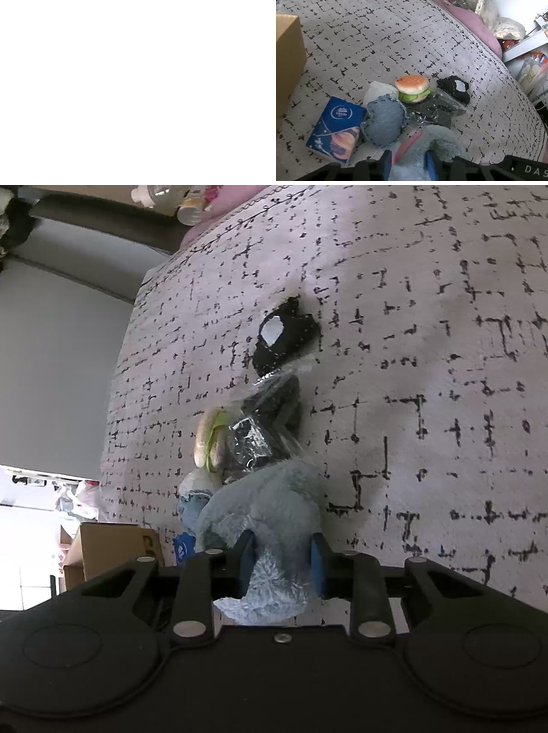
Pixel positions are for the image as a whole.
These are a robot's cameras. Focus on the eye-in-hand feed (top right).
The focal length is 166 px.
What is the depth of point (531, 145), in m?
0.346
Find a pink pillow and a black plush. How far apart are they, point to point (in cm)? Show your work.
Pink pillow: at (469, 24), depth ~ 47.3 cm
Black plush: at (453, 89), depth ~ 27.9 cm
Offset in the image plane ~ 29.0 cm
Depth offset = 47.3 - 27.9 = 19.4 cm
Distance = sqrt(offset in the image plane**2 + depth offset**2) = sqrt(29.0**2 + 19.4**2) = 34.9 cm
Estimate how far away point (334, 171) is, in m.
0.080
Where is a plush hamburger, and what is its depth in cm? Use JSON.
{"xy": [413, 89], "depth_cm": 21.1}
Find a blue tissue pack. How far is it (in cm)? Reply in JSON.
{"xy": [336, 128], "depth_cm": 16.6}
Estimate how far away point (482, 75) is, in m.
0.356
